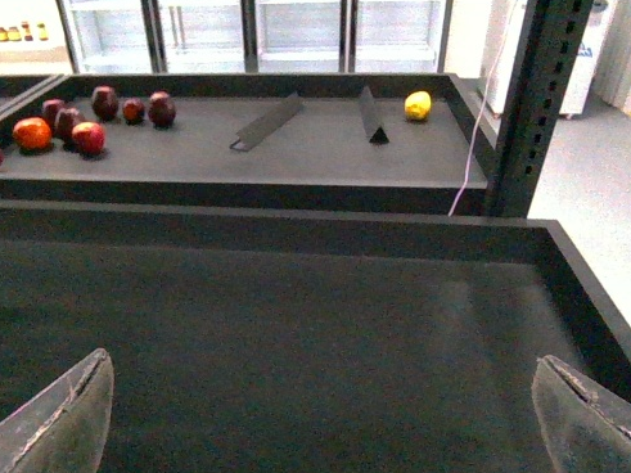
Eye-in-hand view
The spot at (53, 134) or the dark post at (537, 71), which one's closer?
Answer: dark post at (537, 71)
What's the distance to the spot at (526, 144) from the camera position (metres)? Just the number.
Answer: 0.786
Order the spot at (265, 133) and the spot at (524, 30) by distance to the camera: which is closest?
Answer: spot at (524, 30)
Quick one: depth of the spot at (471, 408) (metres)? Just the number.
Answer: 0.605
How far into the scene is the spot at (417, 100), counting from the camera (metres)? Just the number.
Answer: 1.399
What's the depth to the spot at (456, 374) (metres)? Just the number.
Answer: 0.651
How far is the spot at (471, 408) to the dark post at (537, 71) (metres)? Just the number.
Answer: 0.459
